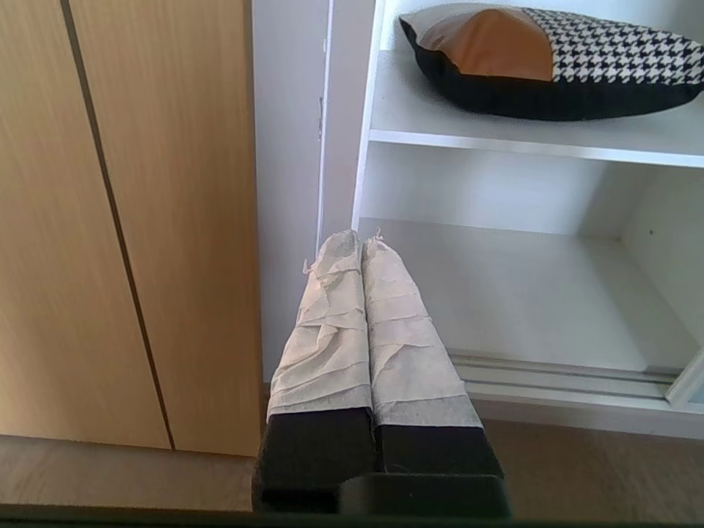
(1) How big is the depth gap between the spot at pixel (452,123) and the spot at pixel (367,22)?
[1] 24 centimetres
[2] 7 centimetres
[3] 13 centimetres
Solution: [1] 24 centimetres
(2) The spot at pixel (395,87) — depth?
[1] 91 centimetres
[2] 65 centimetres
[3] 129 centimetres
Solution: [1] 91 centimetres
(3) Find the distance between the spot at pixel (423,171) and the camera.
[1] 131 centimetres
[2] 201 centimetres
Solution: [1] 131 centimetres
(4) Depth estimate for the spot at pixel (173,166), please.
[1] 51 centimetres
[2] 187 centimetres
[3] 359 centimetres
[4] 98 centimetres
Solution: [1] 51 centimetres
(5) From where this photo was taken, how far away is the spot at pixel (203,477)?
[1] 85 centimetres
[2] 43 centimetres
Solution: [1] 85 centimetres
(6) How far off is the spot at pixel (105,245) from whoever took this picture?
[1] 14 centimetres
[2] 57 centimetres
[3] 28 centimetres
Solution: [2] 57 centimetres
